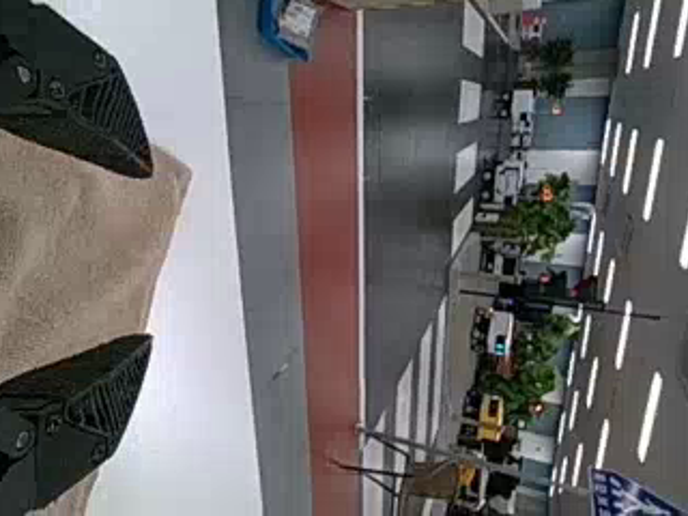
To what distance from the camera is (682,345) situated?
17.253ft

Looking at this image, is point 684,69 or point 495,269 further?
point 495,269

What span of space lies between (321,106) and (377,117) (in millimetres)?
921

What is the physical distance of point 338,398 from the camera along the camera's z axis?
320.1 cm

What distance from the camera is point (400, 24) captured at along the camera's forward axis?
360.8 centimetres

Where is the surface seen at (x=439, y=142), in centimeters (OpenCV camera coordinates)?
(106.2, -128.9, 526.0)

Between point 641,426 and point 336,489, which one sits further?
point 641,426

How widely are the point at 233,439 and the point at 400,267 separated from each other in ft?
12.672

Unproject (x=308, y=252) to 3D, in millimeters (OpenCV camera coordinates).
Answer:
(-198, -30, 2552)

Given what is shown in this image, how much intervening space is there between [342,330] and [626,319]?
6387 mm

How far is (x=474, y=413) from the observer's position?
880.2 centimetres

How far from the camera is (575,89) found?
465.03 inches

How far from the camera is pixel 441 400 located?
22.867ft

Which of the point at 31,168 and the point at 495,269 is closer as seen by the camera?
the point at 31,168

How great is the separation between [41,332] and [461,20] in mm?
6472

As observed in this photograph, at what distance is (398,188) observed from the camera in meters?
3.970

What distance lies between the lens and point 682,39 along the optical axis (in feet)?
21.817

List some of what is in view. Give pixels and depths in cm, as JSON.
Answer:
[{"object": "towel", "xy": [59, 259], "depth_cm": 26.8}]
